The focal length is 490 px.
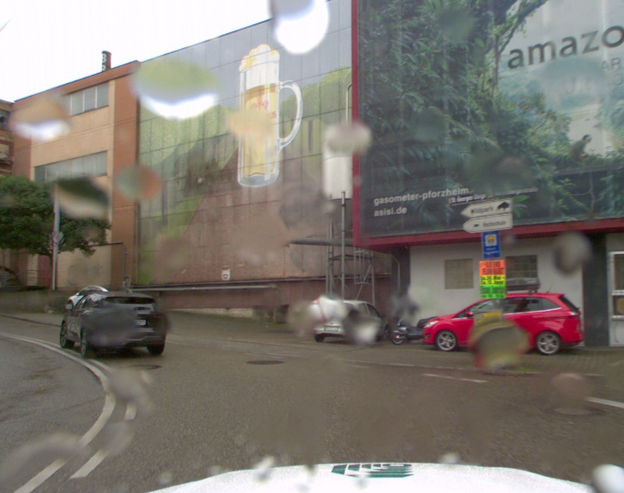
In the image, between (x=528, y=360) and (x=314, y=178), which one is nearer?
(x=528, y=360)

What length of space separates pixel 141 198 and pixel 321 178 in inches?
582

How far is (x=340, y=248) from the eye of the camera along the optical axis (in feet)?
88.7

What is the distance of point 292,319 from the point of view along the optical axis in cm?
2802

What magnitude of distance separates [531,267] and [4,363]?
45.8 ft

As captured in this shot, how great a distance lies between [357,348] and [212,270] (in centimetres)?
1904

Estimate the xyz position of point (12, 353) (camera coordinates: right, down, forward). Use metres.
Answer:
(-7.34, 2.66, 12.88)

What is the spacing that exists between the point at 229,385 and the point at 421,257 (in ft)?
33.8

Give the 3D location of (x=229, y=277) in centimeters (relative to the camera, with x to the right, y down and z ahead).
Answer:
(-498, 198, 3114)

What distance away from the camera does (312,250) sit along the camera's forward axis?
28.0m

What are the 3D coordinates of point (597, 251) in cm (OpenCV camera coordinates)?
(841, 13, 1353)

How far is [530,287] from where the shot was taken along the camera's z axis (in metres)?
12.9

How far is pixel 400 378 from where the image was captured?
8328mm

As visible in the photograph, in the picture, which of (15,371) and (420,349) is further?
(420,349)

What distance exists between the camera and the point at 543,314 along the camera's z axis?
1226cm

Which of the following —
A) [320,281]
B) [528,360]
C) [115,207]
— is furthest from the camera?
[115,207]

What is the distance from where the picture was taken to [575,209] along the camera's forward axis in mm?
13058

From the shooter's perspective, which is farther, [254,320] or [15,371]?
[254,320]

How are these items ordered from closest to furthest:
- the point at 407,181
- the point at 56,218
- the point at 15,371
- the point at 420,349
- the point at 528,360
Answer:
1. the point at 15,371
2. the point at 528,360
3. the point at 420,349
4. the point at 407,181
5. the point at 56,218

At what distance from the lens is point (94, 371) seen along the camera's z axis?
9.70m

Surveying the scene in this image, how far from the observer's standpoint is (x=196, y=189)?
1296 inches

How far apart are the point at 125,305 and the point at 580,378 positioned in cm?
971

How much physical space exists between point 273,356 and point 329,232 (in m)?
12.9
